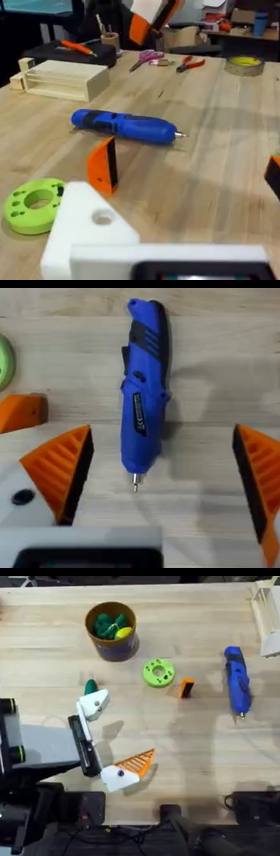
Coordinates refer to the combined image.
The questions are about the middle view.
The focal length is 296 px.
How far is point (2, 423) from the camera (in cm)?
30.5
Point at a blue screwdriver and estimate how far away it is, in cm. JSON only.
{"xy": [145, 382], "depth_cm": 33.5}
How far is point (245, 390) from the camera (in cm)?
36.9
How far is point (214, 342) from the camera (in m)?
0.367
